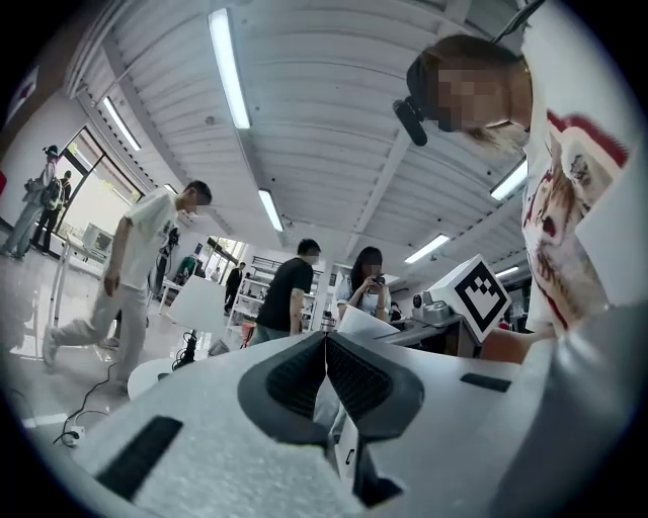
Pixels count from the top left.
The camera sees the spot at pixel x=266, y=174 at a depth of 230.6 cm.
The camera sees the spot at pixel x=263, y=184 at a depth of 248.5 cm.
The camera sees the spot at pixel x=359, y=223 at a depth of 294.6 cm.
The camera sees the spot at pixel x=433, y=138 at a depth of 124.2 cm.
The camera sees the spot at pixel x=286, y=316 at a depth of 115.9 cm.
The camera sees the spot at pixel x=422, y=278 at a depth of 453.7 cm.
